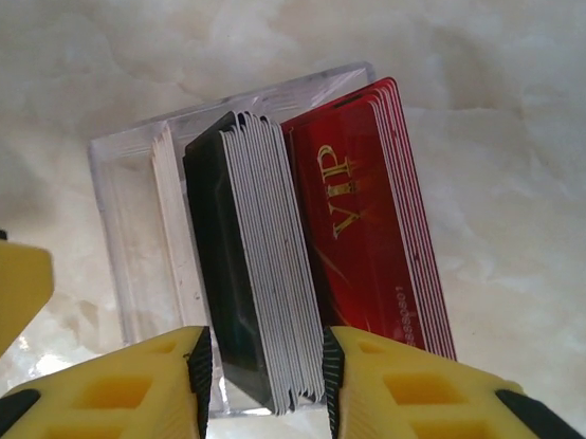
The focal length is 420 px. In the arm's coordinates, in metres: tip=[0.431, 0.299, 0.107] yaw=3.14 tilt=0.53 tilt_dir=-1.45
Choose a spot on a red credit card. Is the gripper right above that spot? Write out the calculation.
Red credit card: pixel (365, 226)
Spot straight below the gripper: (274, 318)
Gap right in the image ≈ 0.027 m
Gap up in the image ≈ 0.026 m
Image right, in the arm's axes = (cos(yaw), sin(yaw)) = (cos(3.14), sin(3.14)) = (-1.000, 0.002)
Image up, in the arm's axes = (-sin(yaw), cos(yaw)) = (-0.002, -1.000)
Move = gap right * image right + gap up * image up = 0.027 * (-1.000, 0.002) + 0.026 * (-0.002, -1.000) = (-0.027, -0.026) m
New position = tip + move = (0.431, 0.299) + (-0.027, -0.026) = (0.404, 0.273) m
Length of the move = sqrt((-0.027)^2 + (-0.026)^2) = 0.037 m
Lined up (within 0.02 m)? 0.037 >= 0.02, so no
